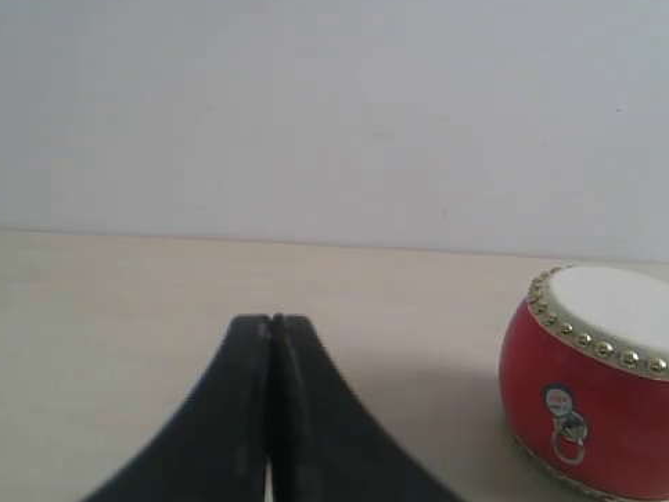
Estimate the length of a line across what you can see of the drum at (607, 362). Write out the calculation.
Actual span ≈ 14.4 cm
Endpoints: (607, 268), (607, 501)
Span in pixels = 501 - 268 = 233 px
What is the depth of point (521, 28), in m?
0.641
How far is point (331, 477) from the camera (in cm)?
7.0
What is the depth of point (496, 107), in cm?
67.0
